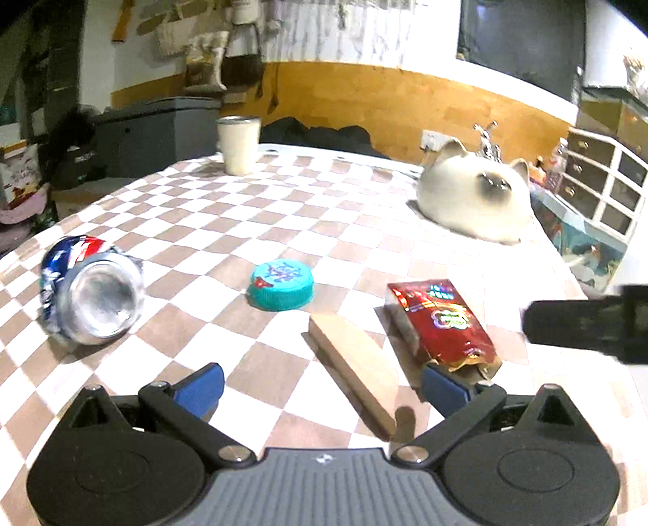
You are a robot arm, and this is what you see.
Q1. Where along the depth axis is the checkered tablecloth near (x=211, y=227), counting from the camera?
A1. about 323 millimeters

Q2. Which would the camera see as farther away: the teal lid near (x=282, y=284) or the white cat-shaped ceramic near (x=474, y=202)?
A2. the white cat-shaped ceramic

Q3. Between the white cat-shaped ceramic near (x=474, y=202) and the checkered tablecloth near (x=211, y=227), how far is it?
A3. about 327 millimeters

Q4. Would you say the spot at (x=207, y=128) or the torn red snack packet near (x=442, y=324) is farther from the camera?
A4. the spot at (x=207, y=128)

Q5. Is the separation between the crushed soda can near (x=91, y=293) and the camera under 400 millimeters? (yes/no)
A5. yes

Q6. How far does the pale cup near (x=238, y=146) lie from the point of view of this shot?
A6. about 469 millimeters

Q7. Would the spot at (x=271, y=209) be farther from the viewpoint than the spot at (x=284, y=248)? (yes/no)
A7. yes

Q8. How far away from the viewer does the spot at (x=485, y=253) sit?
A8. about 328 millimeters

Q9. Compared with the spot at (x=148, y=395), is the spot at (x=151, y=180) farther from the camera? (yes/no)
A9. yes

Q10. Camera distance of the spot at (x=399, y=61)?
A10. about 998 millimeters

